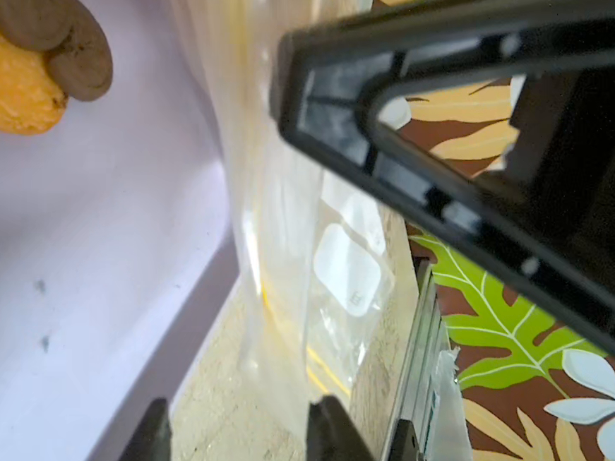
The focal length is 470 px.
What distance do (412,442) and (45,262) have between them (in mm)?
380

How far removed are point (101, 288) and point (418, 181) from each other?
4.25 inches

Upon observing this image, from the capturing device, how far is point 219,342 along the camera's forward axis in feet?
0.690

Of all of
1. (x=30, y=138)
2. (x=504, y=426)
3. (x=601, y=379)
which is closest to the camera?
(x=30, y=138)

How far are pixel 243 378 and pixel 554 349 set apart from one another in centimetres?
47.7

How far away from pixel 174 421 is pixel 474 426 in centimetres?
59.1

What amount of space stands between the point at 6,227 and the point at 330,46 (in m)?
0.099

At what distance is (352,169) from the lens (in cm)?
7.8

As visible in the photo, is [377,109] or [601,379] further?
[601,379]

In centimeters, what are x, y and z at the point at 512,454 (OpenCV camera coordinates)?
(25.0, 25.6, 68.2)

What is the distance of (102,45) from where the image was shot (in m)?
0.139

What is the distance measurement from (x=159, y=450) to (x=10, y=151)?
0.085m

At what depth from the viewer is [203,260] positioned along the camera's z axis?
196 millimetres

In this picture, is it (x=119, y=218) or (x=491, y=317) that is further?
(x=491, y=317)

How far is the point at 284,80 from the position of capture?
2.86 inches

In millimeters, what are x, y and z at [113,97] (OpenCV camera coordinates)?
(-67, -43, 152)

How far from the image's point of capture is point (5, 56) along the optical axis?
0.354ft

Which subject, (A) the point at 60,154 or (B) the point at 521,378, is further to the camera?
(B) the point at 521,378

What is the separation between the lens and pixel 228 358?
0.216 meters

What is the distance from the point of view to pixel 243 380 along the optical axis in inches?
8.87

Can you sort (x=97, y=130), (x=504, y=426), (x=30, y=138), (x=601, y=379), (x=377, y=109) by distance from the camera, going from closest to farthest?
(x=377, y=109) → (x=30, y=138) → (x=97, y=130) → (x=601, y=379) → (x=504, y=426)

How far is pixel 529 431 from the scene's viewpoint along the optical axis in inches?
25.87

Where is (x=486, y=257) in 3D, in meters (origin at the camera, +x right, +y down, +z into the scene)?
(0.029, 0.003, 0.086)
